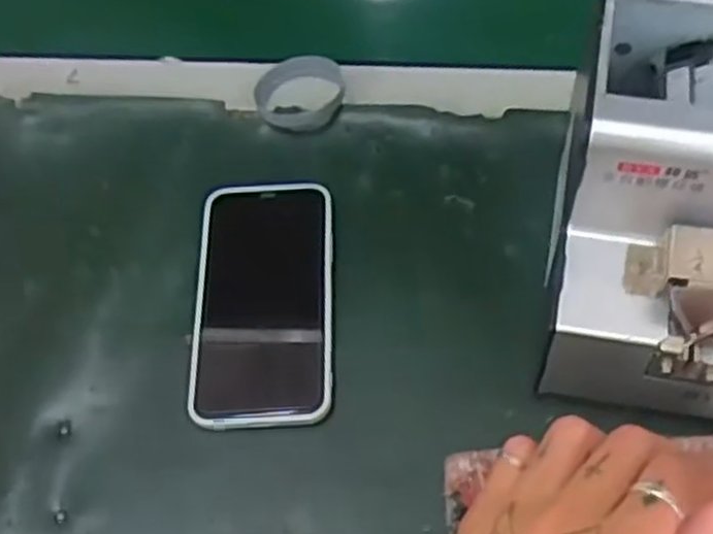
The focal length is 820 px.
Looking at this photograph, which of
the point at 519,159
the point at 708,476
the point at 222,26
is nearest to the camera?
the point at 708,476

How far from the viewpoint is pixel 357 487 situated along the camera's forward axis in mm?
408

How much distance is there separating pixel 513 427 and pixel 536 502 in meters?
0.102

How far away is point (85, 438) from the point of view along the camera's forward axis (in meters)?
0.433

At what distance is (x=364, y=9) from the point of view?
1.521 metres

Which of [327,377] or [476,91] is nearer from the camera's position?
[327,377]

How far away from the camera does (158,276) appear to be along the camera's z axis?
18.45 inches

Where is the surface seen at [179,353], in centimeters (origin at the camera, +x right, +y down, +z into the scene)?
(-9.4, 4.6, 44.4)

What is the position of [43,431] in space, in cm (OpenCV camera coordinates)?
(-16.2, 8.6, 43.6)

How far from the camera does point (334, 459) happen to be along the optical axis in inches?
16.34

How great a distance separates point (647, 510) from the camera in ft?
0.952

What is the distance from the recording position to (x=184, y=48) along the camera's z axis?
1.349 m

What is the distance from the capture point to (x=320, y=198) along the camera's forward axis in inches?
19.13

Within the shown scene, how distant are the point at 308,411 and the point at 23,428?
0.149 metres

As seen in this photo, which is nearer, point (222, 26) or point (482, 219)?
point (482, 219)

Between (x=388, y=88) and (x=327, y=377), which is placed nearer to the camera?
(x=327, y=377)

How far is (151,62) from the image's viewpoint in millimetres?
559

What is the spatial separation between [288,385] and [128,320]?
0.099 m

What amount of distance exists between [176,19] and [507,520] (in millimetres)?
1162

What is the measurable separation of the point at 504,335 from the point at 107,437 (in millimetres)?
215

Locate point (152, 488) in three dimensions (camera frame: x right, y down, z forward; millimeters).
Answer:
(-102, 110, 414)

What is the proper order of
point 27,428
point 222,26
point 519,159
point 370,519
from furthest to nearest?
1. point 222,26
2. point 519,159
3. point 27,428
4. point 370,519

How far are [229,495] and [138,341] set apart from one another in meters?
0.101
